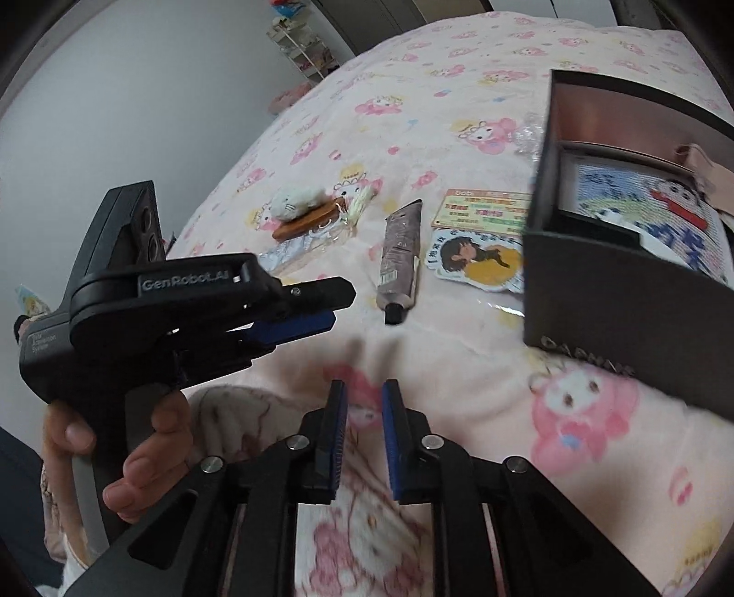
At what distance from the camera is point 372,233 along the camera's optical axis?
0.289 meters

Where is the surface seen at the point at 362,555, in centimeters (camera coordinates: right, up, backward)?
(0.0, -15.2, -13.1)

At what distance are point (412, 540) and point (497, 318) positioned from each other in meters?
0.159

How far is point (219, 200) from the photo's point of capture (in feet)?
1.983

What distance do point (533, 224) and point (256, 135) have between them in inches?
87.28

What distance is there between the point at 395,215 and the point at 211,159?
1915 mm

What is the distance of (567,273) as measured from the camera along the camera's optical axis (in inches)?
3.79

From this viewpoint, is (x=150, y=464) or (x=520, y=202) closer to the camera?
(x=150, y=464)

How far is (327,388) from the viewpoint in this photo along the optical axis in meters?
0.222

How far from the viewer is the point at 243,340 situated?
0.166 meters

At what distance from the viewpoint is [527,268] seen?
11.2 cm

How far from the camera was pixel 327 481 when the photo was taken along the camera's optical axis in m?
0.071

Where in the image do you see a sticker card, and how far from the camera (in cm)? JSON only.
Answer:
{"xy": [480, 239], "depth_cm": 22.0}

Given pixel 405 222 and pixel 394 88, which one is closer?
pixel 405 222

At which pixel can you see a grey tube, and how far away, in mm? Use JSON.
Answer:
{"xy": [400, 256], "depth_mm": 242}

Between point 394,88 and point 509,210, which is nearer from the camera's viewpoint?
point 509,210

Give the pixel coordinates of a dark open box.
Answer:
[610,294]

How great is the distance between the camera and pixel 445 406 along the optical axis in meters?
0.168

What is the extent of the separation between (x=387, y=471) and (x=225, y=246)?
432mm

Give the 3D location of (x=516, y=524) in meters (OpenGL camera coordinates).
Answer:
(0.037, -0.051, -0.047)
